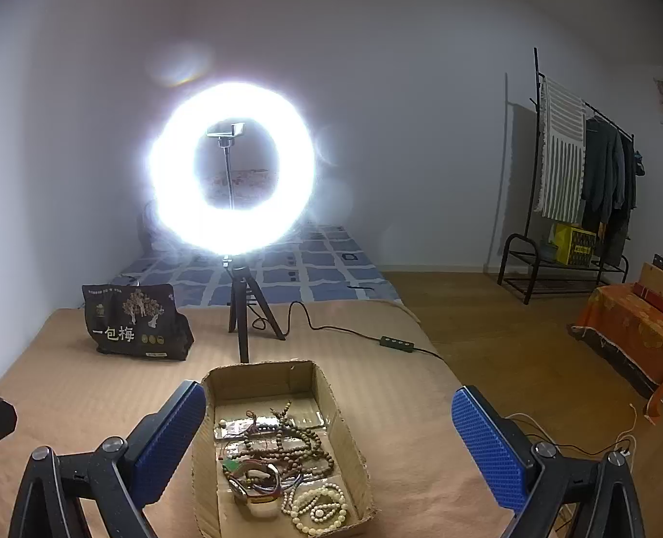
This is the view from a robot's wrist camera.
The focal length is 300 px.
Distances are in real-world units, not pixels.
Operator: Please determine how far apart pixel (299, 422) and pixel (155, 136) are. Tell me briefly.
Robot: Straight-line distance, pixel (299, 422) to pixel (155, 136): 1.514 m.
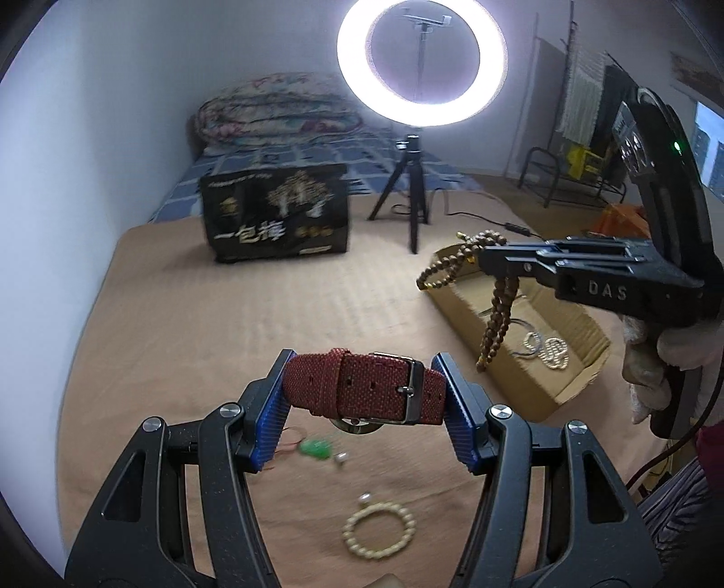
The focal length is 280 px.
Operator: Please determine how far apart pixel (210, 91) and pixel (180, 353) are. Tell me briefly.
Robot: Straight-line distance, pixel (210, 91) to pixel (180, 353): 1.436 m.
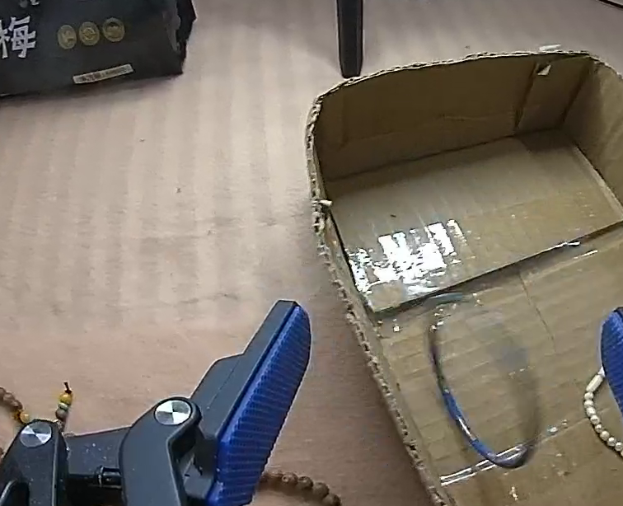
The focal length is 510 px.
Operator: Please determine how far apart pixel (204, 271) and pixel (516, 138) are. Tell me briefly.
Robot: Straight-line distance, pixel (204, 271) to pixel (516, 138): 0.192 m.
